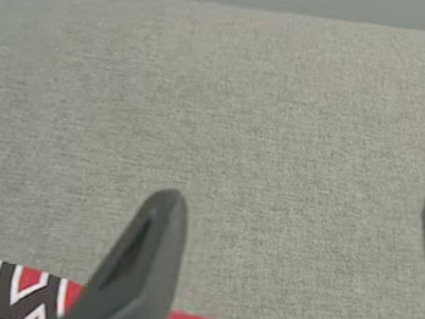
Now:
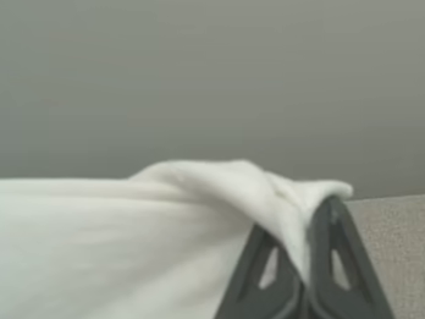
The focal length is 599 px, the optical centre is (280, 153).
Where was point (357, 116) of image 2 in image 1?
out of view
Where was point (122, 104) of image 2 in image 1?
out of view
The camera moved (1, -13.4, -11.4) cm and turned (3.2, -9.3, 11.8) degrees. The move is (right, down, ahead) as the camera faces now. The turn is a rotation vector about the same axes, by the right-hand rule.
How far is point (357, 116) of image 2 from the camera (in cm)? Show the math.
In image 1: out of view, so can't triangulate
Depth by eye: about 69.5 cm
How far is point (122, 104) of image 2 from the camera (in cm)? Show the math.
In image 1: out of view, so can't triangulate
Depth by eye: about 69.8 cm
